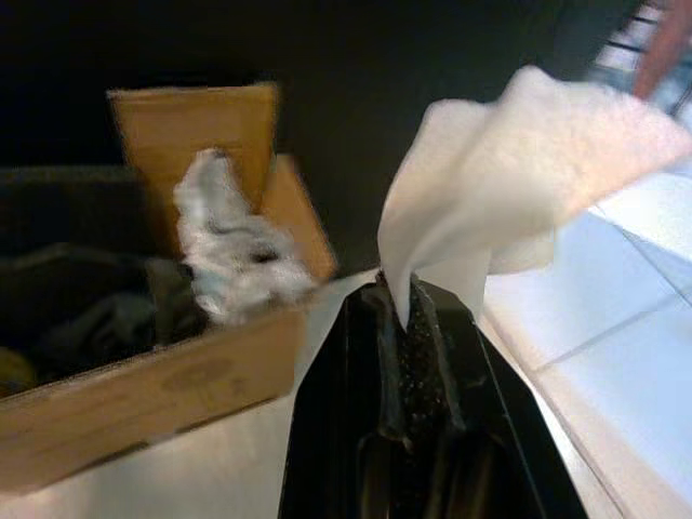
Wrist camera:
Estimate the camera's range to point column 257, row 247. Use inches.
Approximately 15.4 inches.

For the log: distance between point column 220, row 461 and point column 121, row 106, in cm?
That's roughly 51.6 centimetres.

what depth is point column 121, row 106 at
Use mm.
About 387 millimetres.

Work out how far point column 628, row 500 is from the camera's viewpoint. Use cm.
That's 72.6 centimetres.

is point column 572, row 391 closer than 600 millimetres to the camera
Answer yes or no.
no

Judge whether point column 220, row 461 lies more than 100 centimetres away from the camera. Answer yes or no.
no

